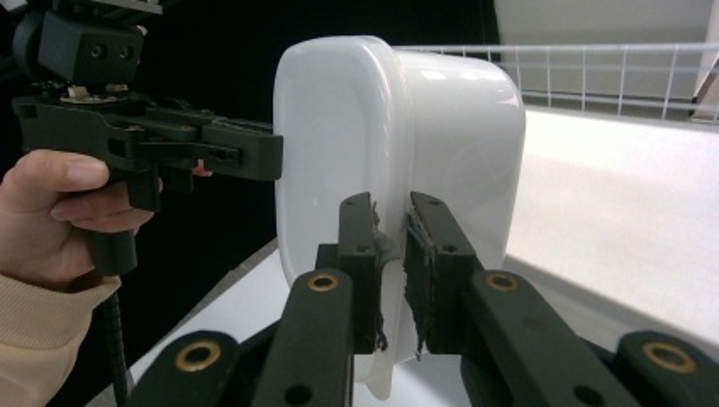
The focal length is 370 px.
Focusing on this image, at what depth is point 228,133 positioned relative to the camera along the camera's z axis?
180mm

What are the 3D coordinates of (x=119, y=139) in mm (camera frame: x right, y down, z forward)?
(-112, -29, 171)

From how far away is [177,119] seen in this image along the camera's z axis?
0.201m

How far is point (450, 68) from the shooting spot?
0.509ft

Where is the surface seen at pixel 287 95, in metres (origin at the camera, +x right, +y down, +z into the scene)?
(-0.035, -0.052, 0.179)

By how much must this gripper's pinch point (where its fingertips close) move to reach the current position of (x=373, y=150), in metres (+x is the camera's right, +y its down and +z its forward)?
(-0.004, -0.023, 0.005)

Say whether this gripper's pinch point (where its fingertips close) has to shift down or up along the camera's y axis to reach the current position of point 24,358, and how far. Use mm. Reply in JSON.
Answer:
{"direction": "down", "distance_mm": 87}

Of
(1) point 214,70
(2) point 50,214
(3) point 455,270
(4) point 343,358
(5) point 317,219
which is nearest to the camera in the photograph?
(4) point 343,358

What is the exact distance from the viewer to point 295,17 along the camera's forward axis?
103.4 cm

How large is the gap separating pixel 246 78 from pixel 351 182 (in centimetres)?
98.4

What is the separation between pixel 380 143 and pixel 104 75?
17.9 cm

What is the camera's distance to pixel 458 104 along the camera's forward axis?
0.148 metres

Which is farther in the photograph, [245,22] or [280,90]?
[245,22]

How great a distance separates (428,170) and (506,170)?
5.4 centimetres

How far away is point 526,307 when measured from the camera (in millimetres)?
62

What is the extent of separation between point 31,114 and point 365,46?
6.50 inches

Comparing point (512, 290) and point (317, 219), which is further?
point (317, 219)

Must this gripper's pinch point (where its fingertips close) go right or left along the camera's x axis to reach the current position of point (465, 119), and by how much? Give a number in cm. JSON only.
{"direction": "right", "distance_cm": 3.5}

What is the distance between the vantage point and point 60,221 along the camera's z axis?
0.212m

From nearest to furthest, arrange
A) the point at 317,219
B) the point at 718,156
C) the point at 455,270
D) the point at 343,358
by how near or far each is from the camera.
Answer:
the point at 343,358 < the point at 455,270 < the point at 317,219 < the point at 718,156

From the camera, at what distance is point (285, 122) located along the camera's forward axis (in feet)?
0.602

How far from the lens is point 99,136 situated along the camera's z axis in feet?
0.563

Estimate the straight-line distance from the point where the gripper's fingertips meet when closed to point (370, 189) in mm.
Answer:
15

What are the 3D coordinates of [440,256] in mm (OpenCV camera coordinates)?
(17, 11, 76)
